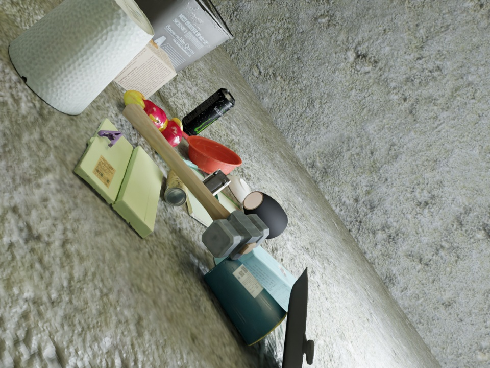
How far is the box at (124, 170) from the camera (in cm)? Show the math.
Opposite edges: (87, 141), (157, 209)
True span ≈ 14.2 cm
Apparent span = √((157 - 87)² + (209 - 141)²) = 98 px
Focal length ≈ 470 px
Depth = focal length · true span / apparent span = 470 · 14.2 / 98 = 68.1 cm
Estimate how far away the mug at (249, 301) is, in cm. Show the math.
Opposite edges: (214, 266), (270, 332)
True span ≈ 13.0 cm
Apparent span = √((270 - 214)² + (332 - 266)²) = 87 px
Depth = focal length · true span / apparent span = 470 · 13.0 / 87 = 70.2 cm
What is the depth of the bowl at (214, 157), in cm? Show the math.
Opposite edges: (186, 138), (241, 164)
True span ≈ 13.3 cm
Apparent span = √((241 - 186)² + (164 - 138)²) = 61 px
Depth = focal length · true span / apparent span = 470 · 13.3 / 61 = 102.5 cm
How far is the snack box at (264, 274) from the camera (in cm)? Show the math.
Opposite edges: (239, 258), (287, 311)
True span ≈ 12.5 cm
Apparent span = √((287 - 239)² + (311 - 258)²) = 72 px
Depth = focal length · true span / apparent span = 470 · 12.5 / 72 = 81.6 cm
